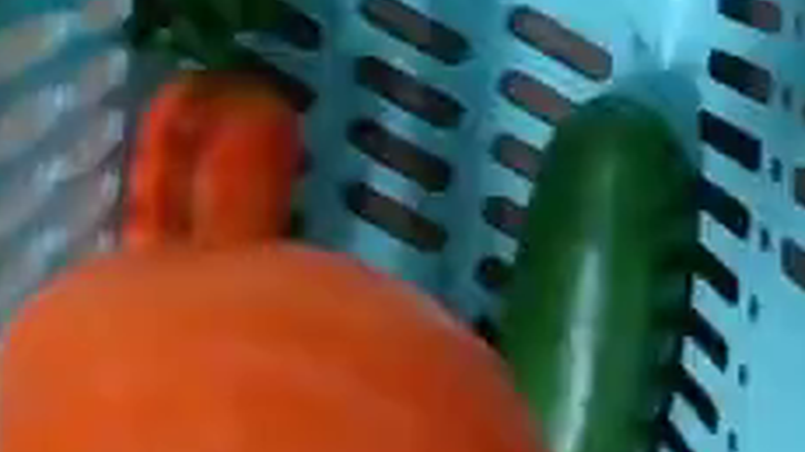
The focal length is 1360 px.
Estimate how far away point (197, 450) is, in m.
0.121
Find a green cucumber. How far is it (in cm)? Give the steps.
Location: (607, 240)
Edges: (508, 282), (681, 326)
Span in pixels = √((681 − 508)² + (326 − 282)²) = 179 px
Real span ≈ 4.6 cm
Distance from the camera = focal length × real span ÷ span in pixels = 1360 × 4.6 ÷ 179 = 34.9 cm
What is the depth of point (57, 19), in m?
0.293
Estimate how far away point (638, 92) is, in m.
0.375
